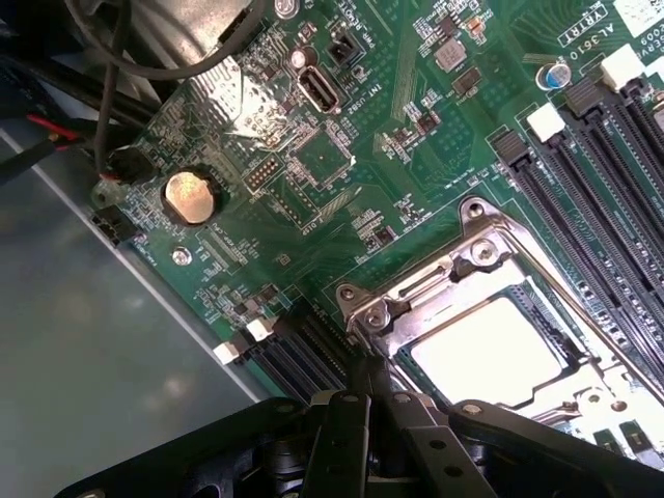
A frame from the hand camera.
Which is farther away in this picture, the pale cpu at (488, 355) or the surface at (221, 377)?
surface at (221, 377)

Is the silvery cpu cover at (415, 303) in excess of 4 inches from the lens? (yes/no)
Yes.

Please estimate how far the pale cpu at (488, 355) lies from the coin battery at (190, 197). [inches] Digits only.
4.8

